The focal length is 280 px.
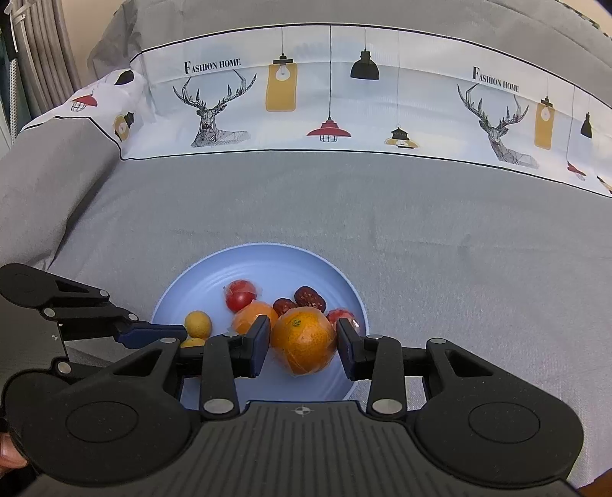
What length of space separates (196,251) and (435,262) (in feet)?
0.921

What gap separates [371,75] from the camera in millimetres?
476

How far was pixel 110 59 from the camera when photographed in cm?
54.4

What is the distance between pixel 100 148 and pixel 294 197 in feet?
1.307

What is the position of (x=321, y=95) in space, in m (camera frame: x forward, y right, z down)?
(0.505, 0.039, -0.315)

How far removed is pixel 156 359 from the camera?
0.266ft

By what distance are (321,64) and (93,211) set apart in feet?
1.666

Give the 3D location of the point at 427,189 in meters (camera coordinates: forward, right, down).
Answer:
(0.388, 0.184, -0.097)

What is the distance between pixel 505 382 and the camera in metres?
0.057

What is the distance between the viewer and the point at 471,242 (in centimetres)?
31.7

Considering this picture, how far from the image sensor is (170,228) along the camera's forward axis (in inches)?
14.41

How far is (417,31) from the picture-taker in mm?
409

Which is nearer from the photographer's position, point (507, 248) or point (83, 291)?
point (83, 291)

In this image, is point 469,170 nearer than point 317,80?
Yes

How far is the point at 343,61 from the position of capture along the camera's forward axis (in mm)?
470

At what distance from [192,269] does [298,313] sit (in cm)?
17.9

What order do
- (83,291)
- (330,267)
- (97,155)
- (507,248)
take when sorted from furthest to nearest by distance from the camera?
(97,155) > (507,248) > (330,267) > (83,291)

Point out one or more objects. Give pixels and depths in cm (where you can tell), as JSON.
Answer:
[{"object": "printed band", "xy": [329, 96]}, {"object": "wrapped orange", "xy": [304, 340], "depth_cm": 12.7}]
